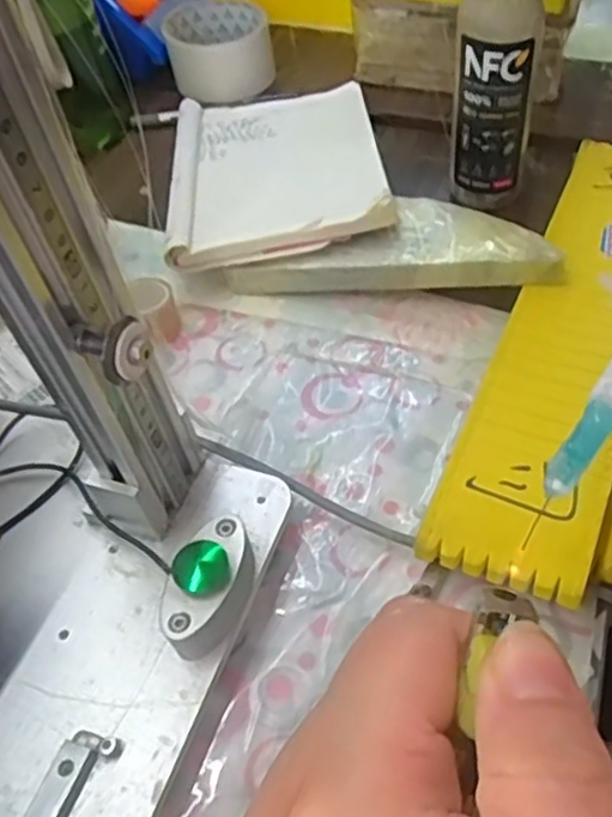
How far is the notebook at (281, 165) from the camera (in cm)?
51.6
